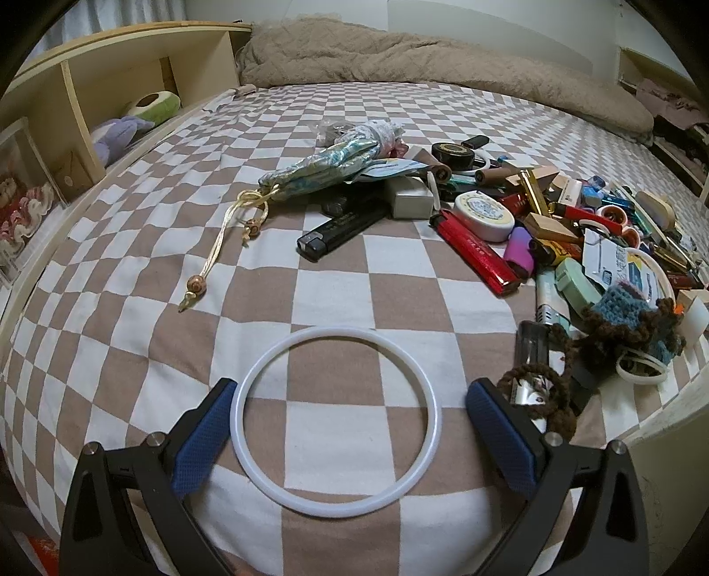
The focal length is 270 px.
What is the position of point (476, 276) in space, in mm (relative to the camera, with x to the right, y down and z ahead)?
(76, -17, 154)

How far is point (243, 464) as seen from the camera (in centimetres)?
8.2

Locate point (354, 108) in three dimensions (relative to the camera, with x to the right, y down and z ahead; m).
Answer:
(0.005, -0.393, 0.446)

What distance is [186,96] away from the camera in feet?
2.087

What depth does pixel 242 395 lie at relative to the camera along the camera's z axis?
101 mm

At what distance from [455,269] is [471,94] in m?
0.788

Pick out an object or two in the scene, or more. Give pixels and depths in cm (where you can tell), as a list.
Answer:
- checkered bed (337, 284): 14.6 cm
- white ring (437, 417)

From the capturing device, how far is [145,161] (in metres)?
0.308

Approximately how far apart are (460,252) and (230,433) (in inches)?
6.46

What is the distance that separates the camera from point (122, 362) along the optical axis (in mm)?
108

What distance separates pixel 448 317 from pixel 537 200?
17.0cm

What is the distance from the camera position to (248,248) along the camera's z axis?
16.4 centimetres

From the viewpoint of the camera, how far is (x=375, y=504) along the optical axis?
0.074 meters

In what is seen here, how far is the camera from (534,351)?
0.108 meters

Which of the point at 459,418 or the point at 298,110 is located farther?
the point at 298,110

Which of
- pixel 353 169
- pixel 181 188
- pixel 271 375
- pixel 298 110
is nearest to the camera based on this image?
pixel 271 375

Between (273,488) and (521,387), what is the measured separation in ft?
0.349

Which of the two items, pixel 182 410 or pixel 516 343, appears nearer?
pixel 182 410
